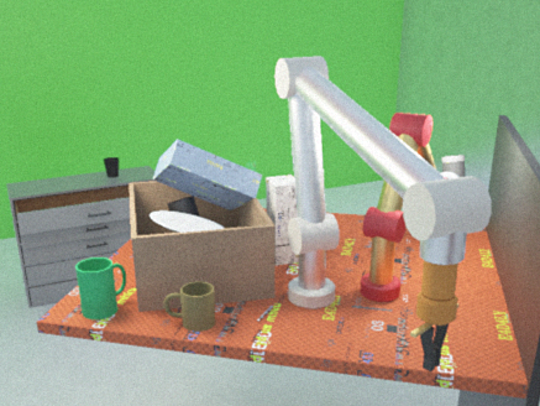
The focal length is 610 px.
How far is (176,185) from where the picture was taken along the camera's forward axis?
151.2 centimetres

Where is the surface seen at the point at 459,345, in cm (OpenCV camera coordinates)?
(35.6, 27.0, 115.6)

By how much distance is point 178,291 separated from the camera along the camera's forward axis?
4.205 ft

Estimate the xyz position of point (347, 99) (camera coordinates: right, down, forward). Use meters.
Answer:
(0.134, -0.178, 1.084)

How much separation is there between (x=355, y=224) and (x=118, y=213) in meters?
1.392

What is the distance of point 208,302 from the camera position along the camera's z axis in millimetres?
1190

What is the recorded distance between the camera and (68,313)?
126.7 cm

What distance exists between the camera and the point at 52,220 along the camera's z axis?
2665 mm

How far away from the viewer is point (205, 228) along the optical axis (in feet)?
4.734

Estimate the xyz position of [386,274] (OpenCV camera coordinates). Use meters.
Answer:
(0.248, 0.153, 1.317)

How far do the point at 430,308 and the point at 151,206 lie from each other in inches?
37.02

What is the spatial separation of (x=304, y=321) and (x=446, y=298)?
0.439 metres

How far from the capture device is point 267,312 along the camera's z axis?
4.152 ft

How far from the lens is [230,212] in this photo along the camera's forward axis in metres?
1.669

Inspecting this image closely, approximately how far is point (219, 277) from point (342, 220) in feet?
2.000

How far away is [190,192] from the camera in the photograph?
1537 mm
